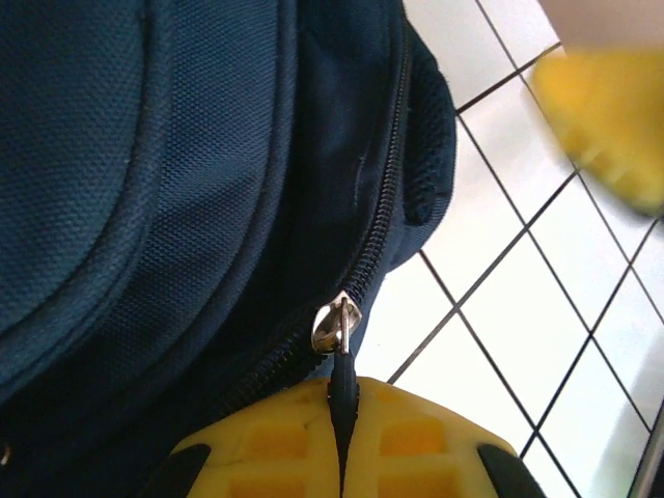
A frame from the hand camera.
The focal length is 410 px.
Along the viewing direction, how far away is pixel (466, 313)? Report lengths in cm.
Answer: It's about 25.9 cm away.
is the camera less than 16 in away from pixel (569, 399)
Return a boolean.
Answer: true
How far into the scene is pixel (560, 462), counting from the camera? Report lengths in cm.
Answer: 27.2 cm from the camera.
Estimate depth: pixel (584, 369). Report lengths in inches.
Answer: Approximately 12.0 in.
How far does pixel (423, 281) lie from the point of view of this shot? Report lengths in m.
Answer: Around 0.247 m.
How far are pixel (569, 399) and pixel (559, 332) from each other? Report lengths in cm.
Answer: Just about 4.7 cm.
